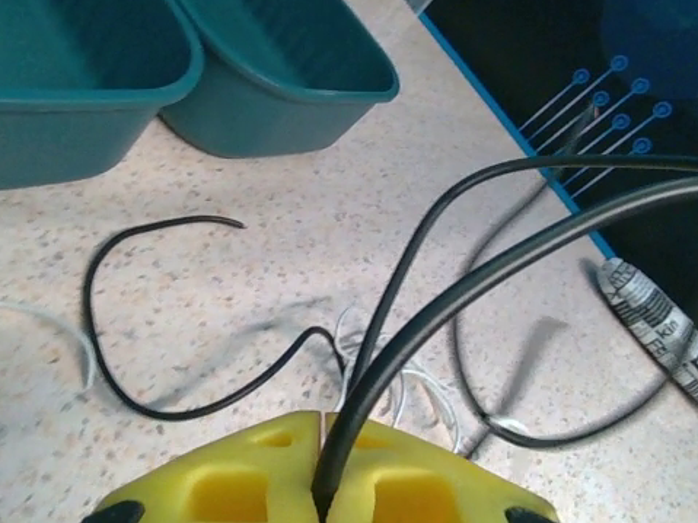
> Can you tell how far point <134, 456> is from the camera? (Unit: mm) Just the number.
189
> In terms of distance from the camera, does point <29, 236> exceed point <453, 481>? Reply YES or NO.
YES.
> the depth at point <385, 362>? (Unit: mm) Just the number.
69
